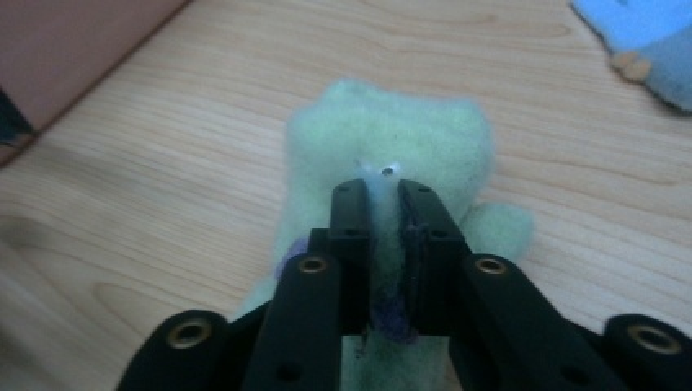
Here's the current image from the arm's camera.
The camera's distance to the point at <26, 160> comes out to 7.5 inches.
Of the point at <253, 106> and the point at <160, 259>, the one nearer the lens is the point at <160, 259>.
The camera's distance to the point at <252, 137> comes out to 7.2 inches.
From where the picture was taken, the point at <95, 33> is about 8.1 inches away.
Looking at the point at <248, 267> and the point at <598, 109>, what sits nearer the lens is the point at <248, 267>.
